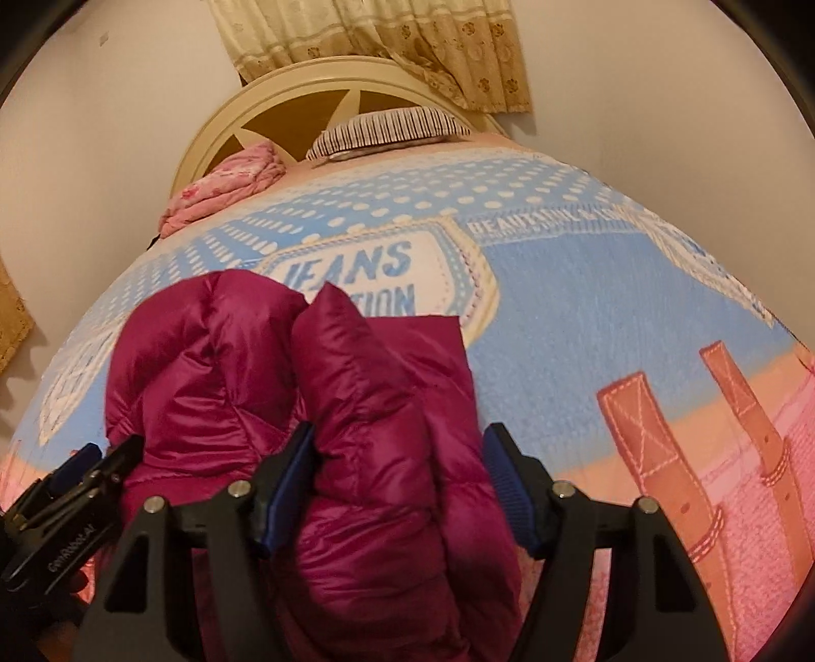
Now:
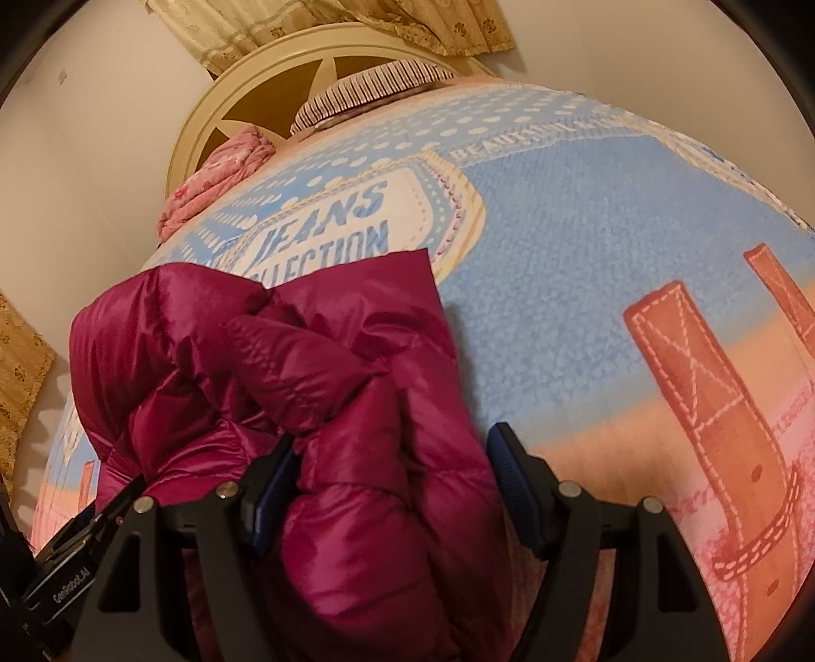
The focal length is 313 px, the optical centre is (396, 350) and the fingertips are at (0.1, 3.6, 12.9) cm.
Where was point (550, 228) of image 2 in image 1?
[550, 318]
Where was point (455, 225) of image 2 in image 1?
[474, 303]
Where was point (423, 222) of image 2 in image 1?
[446, 294]
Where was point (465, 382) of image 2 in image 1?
[480, 429]
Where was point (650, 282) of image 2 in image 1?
[619, 371]
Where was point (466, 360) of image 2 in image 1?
[481, 416]
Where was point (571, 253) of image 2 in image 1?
[564, 342]
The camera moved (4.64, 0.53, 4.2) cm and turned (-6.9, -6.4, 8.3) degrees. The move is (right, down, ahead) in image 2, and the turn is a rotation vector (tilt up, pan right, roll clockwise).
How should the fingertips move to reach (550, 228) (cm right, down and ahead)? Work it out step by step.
Match in image 1: (550, 318)
Lens distortion: too large to triangulate
Estimated depth ≈ 17.4 cm
Right of the camera ≈ 10.0 cm
Down from the camera ≈ -7.9 cm
Offset = (right, down, depth) - fingertips = (10.0, -7.9, 17.4) - (0.1, 3.6, 12.9) = (9.9, -11.5, 4.5) cm
Is that point where the fingertips would close? no
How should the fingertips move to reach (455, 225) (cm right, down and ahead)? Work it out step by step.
Match in image 1: (474, 303)
Lens distortion: small
With the camera's turn undone = (474, 303) rotated by (6.9, 6.4, -8.3) degrees = (504, 247)
Parallax in x = 504 - 455 = 49 px
Pixels from centre = 504 - 396 = 108 px
Depth = (focal length · move right - pixels from centre · move ahead) / parallax = (313 · 4.64 - 108 · 4.2) / 49 = (1452.32 - 453.6) / 49 = 998.72 / 49 = 20.4 cm
Right of the camera ≈ 4.1 cm
Down from the camera ≈ -8.7 cm
Offset = (right, down, depth) - fingertips = (4.1, -8.7, 20.4) - (0.1, 3.6, 12.9) = (4.0, -12.3, 7.5) cm
Is that point where the fingertips would close? no
